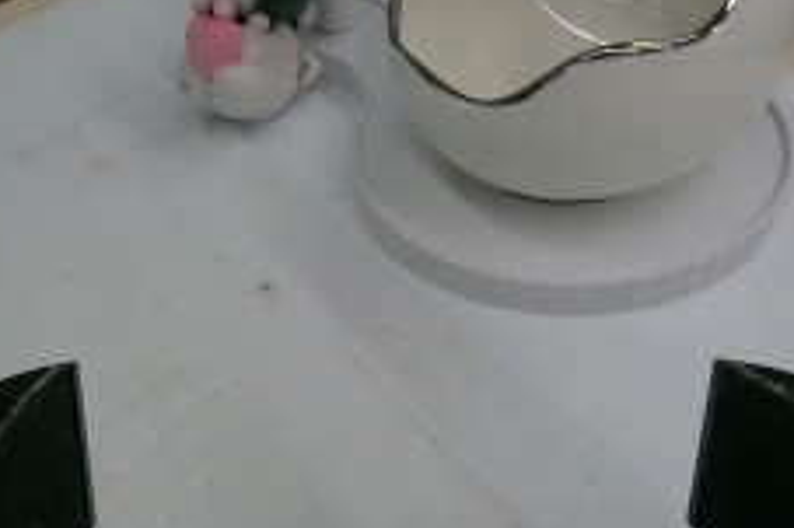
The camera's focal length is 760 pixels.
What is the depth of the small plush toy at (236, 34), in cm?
33.8
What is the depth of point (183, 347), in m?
0.282
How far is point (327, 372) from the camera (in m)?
0.266
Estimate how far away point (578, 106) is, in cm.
21.9
